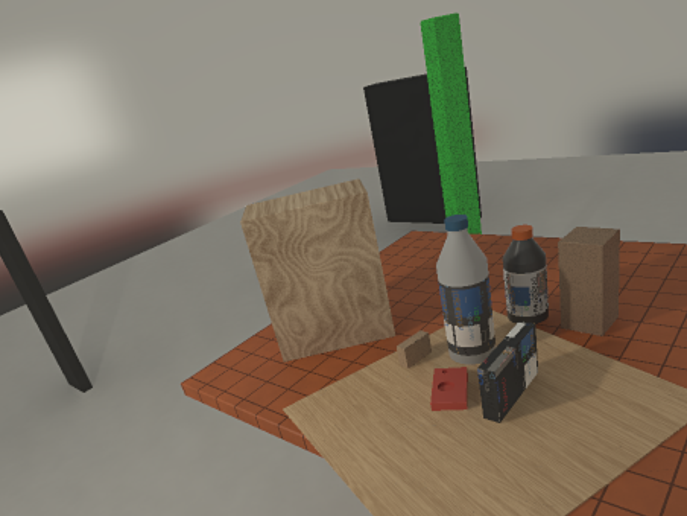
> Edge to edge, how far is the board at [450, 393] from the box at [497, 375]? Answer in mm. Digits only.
26
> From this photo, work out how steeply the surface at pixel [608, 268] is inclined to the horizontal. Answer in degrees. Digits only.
90
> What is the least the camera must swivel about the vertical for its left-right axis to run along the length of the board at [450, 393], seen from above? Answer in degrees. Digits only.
77
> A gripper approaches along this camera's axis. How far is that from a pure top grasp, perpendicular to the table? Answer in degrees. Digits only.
70
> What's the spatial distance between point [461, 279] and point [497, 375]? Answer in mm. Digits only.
147
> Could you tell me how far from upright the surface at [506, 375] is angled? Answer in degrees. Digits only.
0
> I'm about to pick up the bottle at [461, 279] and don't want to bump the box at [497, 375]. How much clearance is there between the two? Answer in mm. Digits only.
51
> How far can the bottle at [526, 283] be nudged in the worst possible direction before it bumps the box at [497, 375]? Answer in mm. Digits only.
120
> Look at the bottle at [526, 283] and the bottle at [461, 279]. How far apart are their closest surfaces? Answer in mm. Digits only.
65
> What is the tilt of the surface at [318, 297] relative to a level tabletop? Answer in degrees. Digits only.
90
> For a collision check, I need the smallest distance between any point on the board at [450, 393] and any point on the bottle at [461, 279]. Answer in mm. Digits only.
23
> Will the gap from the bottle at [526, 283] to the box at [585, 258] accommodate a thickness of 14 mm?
Yes
